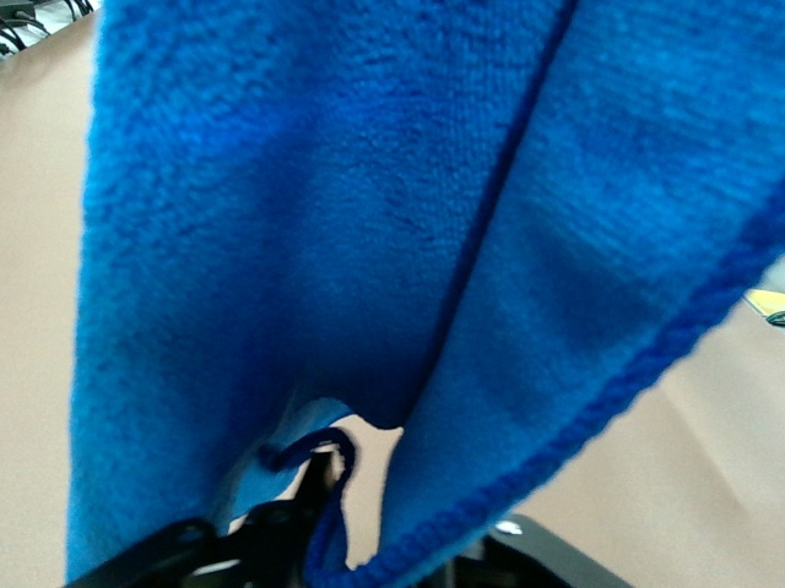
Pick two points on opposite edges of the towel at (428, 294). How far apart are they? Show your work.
True size ≈ 10.5 cm
Edges: (79, 294), (742, 294)
Size in the image = 742 - 79 = 663 px
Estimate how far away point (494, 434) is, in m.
0.091
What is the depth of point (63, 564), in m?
0.267
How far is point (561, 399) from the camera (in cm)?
8.1
